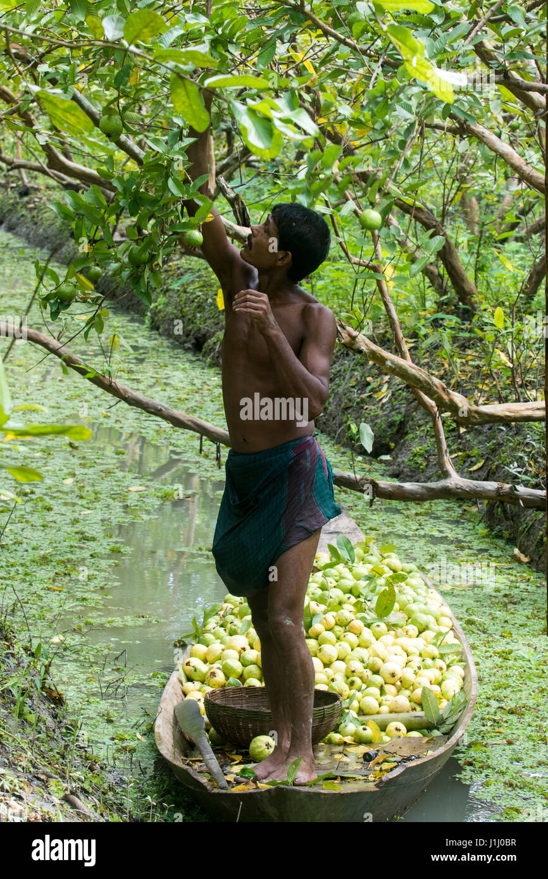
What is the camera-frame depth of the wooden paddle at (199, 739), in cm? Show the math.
Edges: (186, 699), (218, 788)
Physical size across the line of sight ~ 29.2 cm
Size in pixels = sqrt((218 - 186)**2 + (788 - 699)**2) = 95 px
Focal length ~ 1650 px
Distance = focal length * physical size / size in pixels = 1650 * 29.2 / 95 = 507.2 cm
